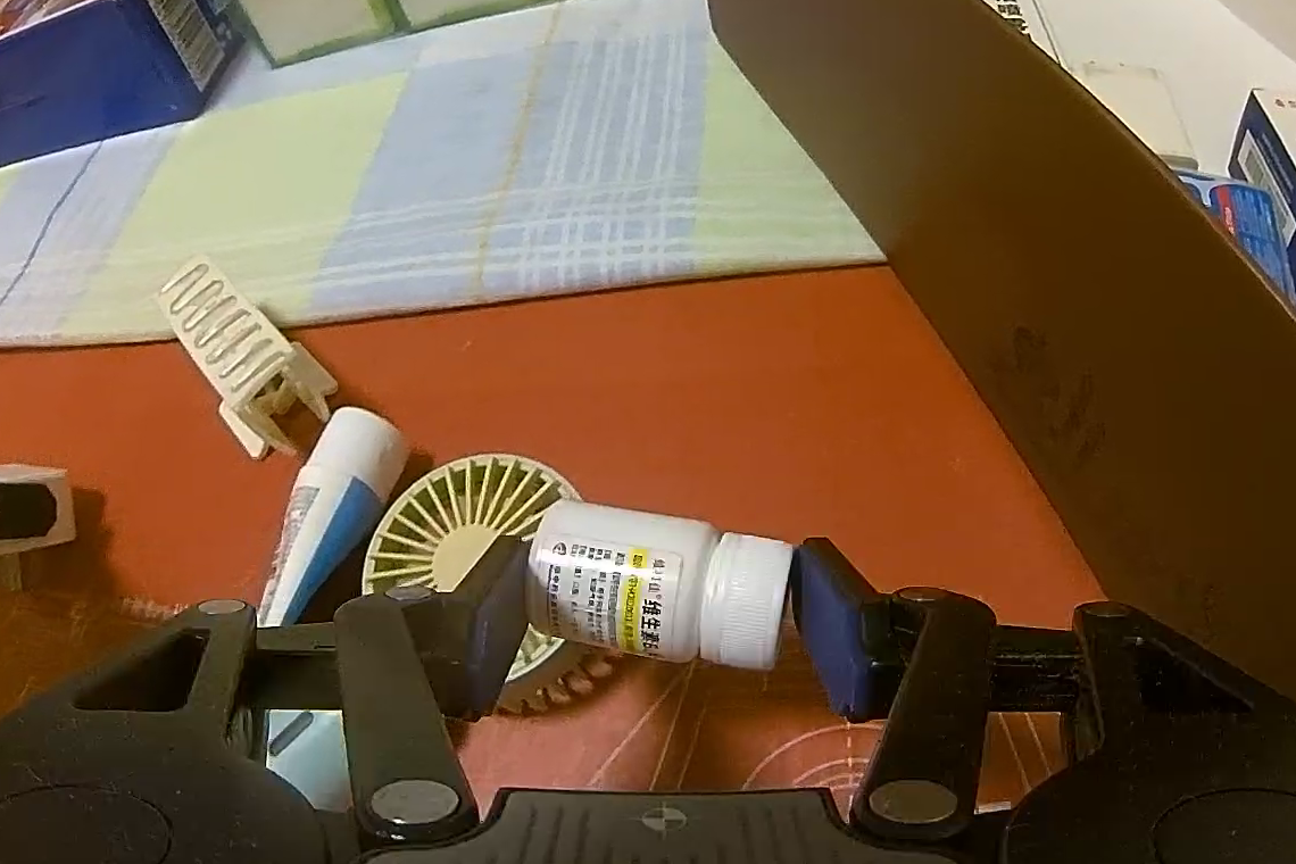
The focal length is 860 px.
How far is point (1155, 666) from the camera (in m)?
0.075
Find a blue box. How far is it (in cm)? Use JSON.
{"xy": [106, 31], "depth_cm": 35.3}
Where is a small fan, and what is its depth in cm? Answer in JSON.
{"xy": [447, 518], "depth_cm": 20.9}
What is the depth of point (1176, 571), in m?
0.157
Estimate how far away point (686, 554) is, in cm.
13.2
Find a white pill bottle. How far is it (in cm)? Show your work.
Position in the image: (617, 580)
Endpoints: (527, 565), (783, 607)
Size in the image = √((783 - 527)² + (607 - 565)²) = 259 px
Physical size ≈ 4.1 cm
Depth = focal length · physical size / size in the image = 860 · 4.1 / 259 = 13.6 cm
